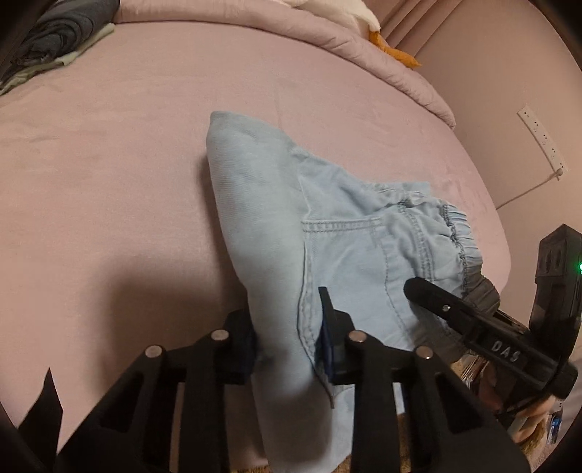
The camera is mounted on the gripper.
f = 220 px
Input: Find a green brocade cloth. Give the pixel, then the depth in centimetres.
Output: No green brocade cloth in view, so I can't say.
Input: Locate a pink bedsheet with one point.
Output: (x=108, y=153)
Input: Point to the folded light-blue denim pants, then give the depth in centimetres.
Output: (x=327, y=233), 15 centimeters
